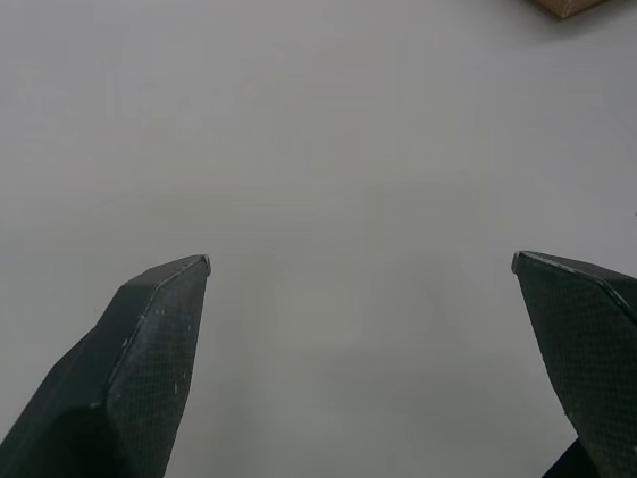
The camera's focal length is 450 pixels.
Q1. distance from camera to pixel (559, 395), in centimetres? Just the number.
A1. 9

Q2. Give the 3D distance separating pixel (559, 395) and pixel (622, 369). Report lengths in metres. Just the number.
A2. 0.02

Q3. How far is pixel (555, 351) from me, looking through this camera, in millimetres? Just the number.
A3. 86

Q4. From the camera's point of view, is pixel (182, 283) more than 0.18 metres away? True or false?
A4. false

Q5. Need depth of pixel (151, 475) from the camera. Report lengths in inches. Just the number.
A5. 3

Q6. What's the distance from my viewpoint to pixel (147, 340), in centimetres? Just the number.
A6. 7

